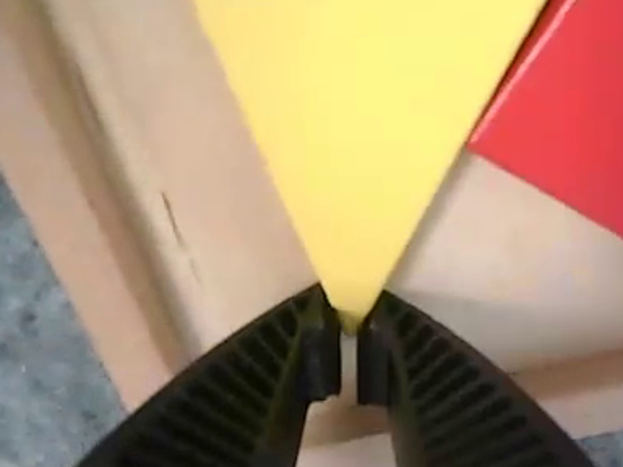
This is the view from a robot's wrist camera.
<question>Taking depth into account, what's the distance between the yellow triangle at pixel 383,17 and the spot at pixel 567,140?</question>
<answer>about 0.034 m</answer>
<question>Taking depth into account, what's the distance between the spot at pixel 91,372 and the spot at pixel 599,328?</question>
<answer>about 0.089 m</answer>
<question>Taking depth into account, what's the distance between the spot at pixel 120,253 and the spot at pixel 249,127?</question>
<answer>about 0.029 m</answer>
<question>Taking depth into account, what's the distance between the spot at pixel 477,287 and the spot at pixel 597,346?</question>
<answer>about 0.025 m</answer>
